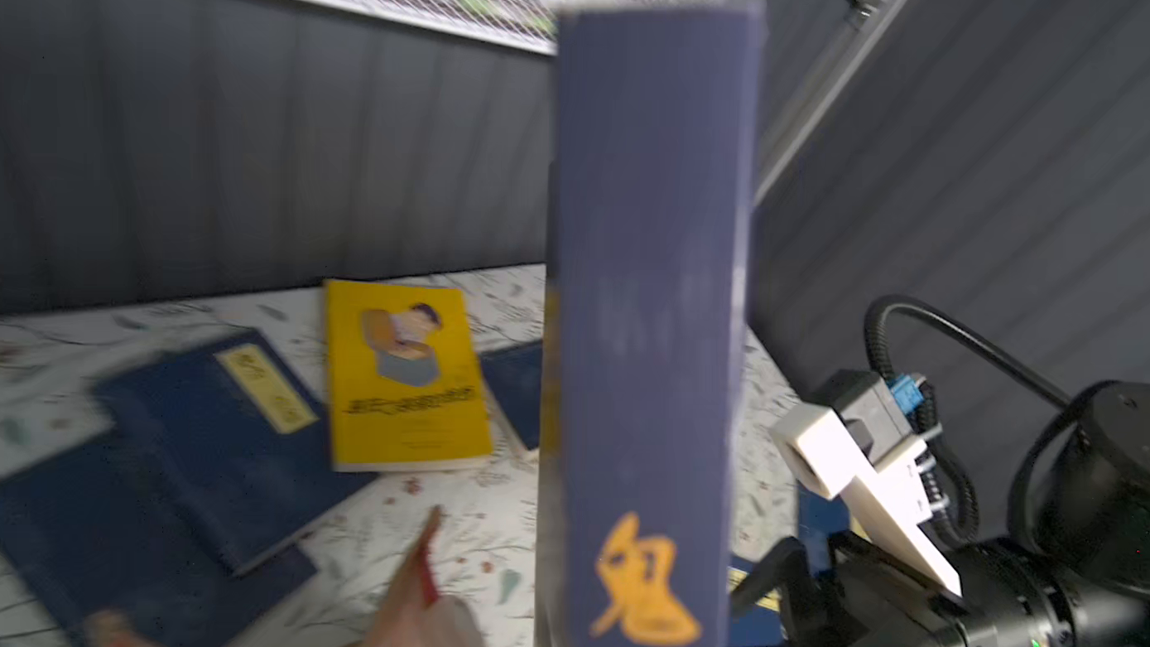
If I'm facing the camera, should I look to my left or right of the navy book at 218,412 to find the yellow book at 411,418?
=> left
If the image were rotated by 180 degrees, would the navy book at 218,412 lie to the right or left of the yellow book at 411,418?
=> right
